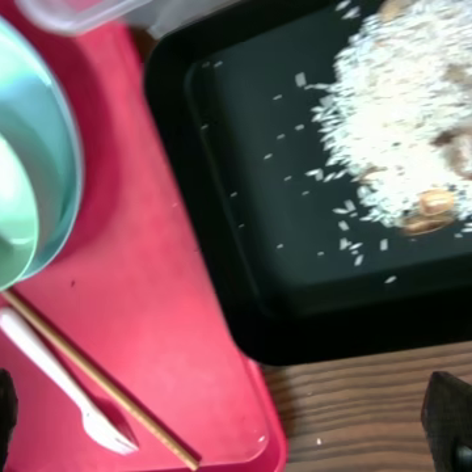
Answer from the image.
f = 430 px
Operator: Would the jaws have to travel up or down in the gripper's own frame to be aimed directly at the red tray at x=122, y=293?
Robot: down
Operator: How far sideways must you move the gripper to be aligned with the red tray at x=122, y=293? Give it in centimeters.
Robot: 6.9 centimeters to the left
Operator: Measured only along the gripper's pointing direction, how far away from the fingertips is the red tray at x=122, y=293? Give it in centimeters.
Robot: around 18.5 centimeters
